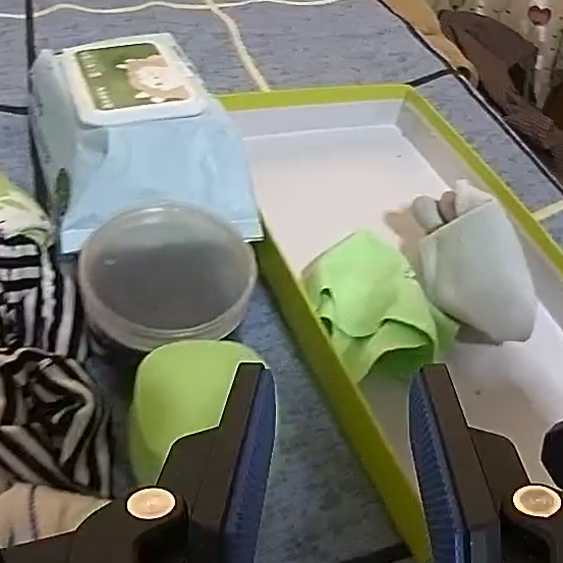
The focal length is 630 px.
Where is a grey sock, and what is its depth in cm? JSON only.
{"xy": [479, 260], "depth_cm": 30.6}
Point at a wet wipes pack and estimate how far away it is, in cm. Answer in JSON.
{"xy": [137, 132], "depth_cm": 27.4}
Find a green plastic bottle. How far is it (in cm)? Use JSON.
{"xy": [188, 397], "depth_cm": 19.9}
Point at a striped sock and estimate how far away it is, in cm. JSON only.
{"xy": [20, 346], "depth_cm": 23.2}
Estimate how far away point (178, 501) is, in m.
0.079
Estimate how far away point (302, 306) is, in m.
0.279
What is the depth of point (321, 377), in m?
0.274
